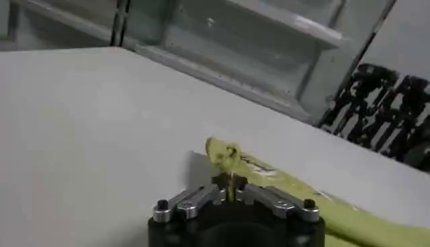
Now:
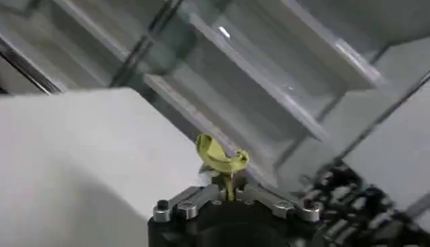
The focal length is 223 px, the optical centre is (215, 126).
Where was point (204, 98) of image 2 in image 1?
[203, 53]
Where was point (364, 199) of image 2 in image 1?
[401, 95]
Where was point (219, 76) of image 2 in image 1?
[210, 25]
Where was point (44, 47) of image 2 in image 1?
hidden
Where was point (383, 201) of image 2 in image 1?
[426, 89]
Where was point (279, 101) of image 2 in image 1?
[278, 20]
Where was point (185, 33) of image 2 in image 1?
out of view
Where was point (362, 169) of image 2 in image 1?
[393, 70]
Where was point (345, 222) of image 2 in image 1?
[389, 124]
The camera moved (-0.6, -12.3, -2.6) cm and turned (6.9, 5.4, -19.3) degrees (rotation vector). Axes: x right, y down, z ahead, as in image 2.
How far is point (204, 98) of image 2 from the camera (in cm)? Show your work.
In image 1: (203, 53)
Lens distortion: small
With the camera's turn undone = (203, 53) rotated by (-6.9, -5.4, 19.3) degrees = (203, 78)
Parallax in y = 78 - 98 = -20 px
Pixels from centre = 78 - 126 = -48 px
Depth = (focal length * move down - pixels from centre * move ahead) / parallax = (223 * (-12.3) - (-48) * (-2.6)) / (-20) = (-2742.9 - 124.8) / (-20) = -2867.7 / (-20) = 143.4 cm
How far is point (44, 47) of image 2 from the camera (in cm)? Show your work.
In image 1: hidden, so can't triangulate
Depth by eye ≈ 132.4 cm
